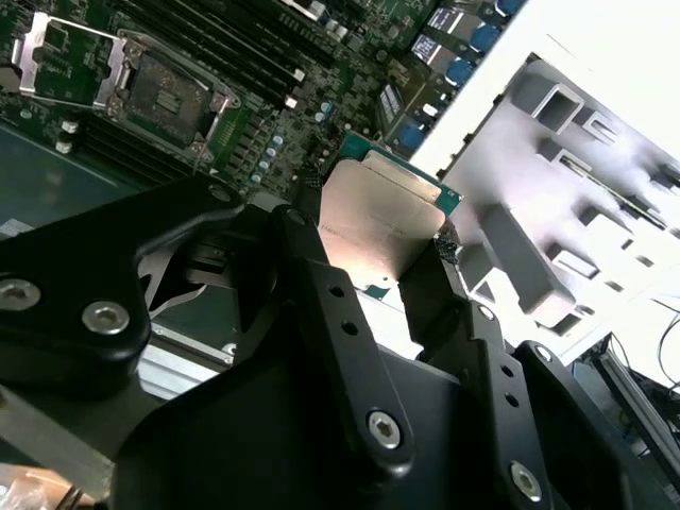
### In the actual world, the cpu seen at (377, 218) is how far from the point at (528, 373)? Spell it out.
Seven centimetres

### In the actual world, the point at (563, 409) is how far from the point at (656, 449)? Spell it out.
One hundred thirty-eight centimetres

### In the actual world, the point at (155, 294) is how far from the point at (261, 364)? Spell it out.
Four centimetres

### In the actual world, the point at (279, 129) is how far from the point at (647, 490)? Spell it out.
Thirty-three centimetres

### How far from the camera would you say the cpu seen at (377, 218) is? Spell it out.
Fourteen centimetres

